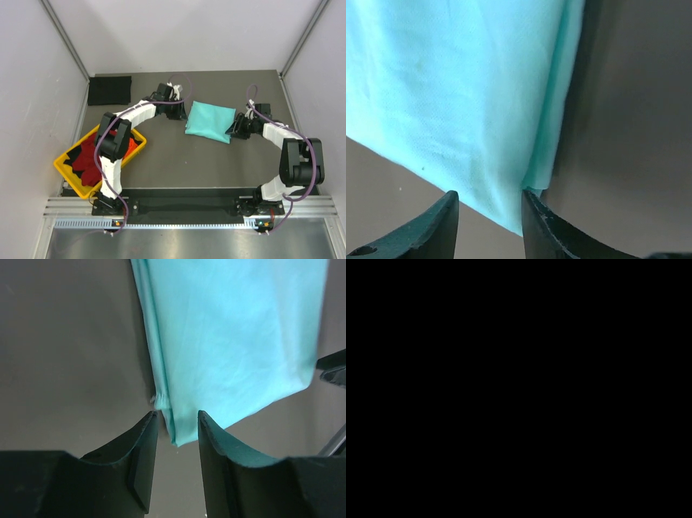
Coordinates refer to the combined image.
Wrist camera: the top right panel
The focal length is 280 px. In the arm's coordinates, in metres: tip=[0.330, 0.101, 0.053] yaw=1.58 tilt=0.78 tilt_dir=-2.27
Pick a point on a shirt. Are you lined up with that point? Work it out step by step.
Shirt: pixel (446, 90)
Where the gripper would land if lowered straight down: (502, 187)
Error right in the picture ≈ -0.041 m
Error up in the picture ≈ 0.049 m
Picture right, in the arm's axes = (cos(yaw), sin(yaw)) = (cos(1.58), sin(1.58)) = (-0.009, 1.000)
Picture up, in the arm's axes = (-sin(yaw), cos(yaw)) = (-1.000, -0.009)
Move = error right · picture right + error up · picture up = -0.041 · (-0.009, 1.000) + 0.049 · (-1.000, -0.009) = (-0.049, -0.041) m
New position = tip + move = (0.330, 0.101) + (-0.049, -0.041) = (0.281, 0.060) m
Length of the move = √((-0.049)² + (-0.041)²) = 0.064 m
Lined up (within 0.02 m)? 0.064 ≥ 0.02, so no
